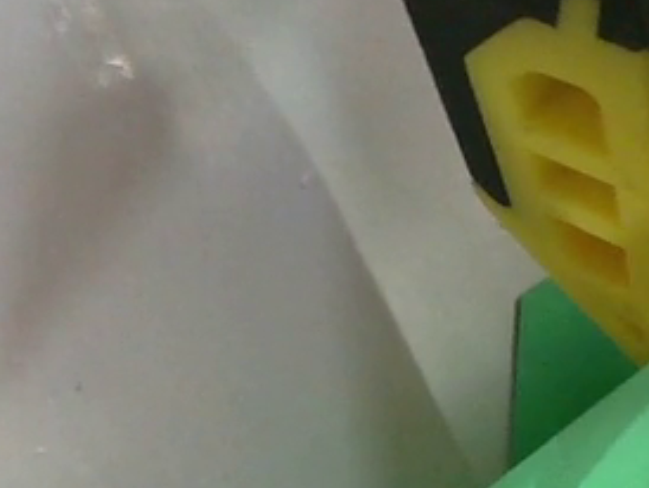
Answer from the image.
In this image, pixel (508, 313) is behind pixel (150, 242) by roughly 2.7 centimeters.
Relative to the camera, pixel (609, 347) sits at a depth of 16.4 centimeters.
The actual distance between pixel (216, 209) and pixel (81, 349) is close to 3.0 centimeters.
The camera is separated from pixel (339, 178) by 15.1 centimeters.
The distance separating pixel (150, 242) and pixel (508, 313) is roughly 6.3 centimeters.
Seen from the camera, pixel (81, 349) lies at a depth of 12.0 centimeters.
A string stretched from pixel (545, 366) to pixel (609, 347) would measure 1.6 centimeters.
